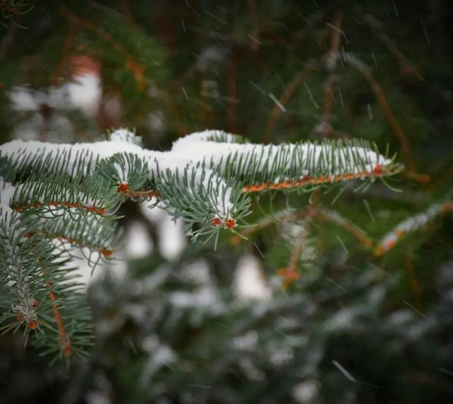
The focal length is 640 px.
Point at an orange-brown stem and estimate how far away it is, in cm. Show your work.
Pixel: (314, 181)
Opposite edges: (242, 189), (388, 172)
Span in the image = √((388 - 242)² + (189 - 172)²) = 147 px
True span ≈ 11.2 cm
Distance = focal length × true span / span in the image = 640 × 11.2 / 147 = 48.8 cm
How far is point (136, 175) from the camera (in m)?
0.459
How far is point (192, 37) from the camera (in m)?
0.790
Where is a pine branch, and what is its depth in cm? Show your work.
Pixel: (412, 226)
Opposite edges: (374, 250), (450, 202)
Span in the image = √((450 - 374)² + (250 - 202)²) = 90 px
True span ≈ 9.3 cm
Distance = focal length × true span / span in the image = 640 × 9.3 / 90 = 66.1 cm
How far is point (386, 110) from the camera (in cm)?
70.1
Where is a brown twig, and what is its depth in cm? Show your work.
Pixel: (330, 68)
Opposite edges: (323, 136), (337, 11)
Span in the image = √((337 - 323)² + (136 - 11)²) = 126 px
True span ≈ 14.2 cm
Distance = focal length × true span / span in the image = 640 × 14.2 / 126 = 72.1 cm
